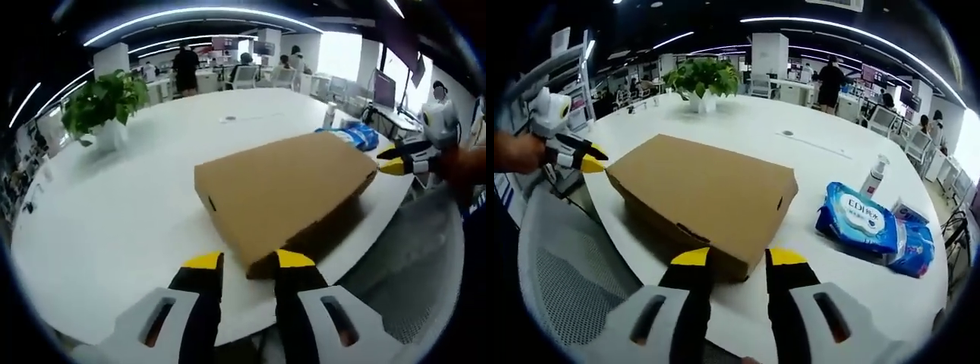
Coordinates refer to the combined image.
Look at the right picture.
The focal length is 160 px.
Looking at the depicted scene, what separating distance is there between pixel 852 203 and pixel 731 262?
9.50 inches

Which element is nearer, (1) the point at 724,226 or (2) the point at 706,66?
(1) the point at 724,226

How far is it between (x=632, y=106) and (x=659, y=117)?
66.3 cm

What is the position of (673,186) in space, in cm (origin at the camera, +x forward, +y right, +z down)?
(19.1, -8.1, 1.0)

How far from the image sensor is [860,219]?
0.208m

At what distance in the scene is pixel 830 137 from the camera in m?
0.555

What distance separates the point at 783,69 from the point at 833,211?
579.9cm

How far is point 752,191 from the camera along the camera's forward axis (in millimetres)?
185

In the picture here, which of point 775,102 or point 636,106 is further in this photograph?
point 636,106

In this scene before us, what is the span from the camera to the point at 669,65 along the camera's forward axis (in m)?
5.087

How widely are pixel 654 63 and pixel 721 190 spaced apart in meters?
7.465

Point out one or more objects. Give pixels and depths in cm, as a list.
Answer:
- closed cardboard shoe box (703, 198): 17.5 cm

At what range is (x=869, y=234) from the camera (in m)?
0.185

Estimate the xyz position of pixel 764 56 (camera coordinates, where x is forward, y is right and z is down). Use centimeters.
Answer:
(418.0, 91.0, -416.0)

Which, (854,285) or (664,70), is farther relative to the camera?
(664,70)

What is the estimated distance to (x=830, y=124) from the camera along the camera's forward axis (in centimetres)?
69.0

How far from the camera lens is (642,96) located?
14.920 feet

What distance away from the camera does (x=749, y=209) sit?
16.3 centimetres
